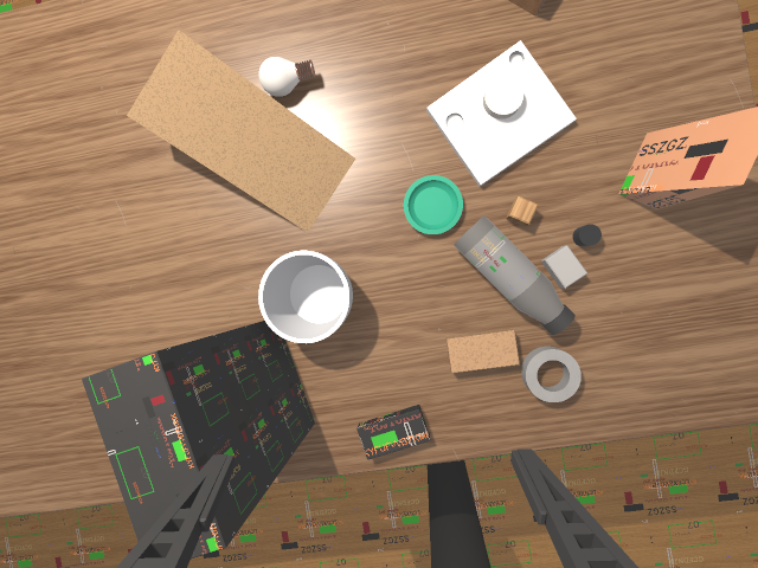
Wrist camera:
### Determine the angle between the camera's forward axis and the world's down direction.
5 deg

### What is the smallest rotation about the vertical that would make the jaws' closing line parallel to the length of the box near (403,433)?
19 deg

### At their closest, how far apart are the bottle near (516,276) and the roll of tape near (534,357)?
15 mm

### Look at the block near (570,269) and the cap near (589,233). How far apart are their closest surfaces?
13 mm

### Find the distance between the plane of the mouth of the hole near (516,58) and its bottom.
6 mm

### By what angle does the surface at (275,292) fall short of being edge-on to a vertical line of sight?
7 deg

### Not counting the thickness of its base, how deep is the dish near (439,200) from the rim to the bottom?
7 mm

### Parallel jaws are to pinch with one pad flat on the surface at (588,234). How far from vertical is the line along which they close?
1 deg

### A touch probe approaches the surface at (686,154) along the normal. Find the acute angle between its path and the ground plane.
19 deg

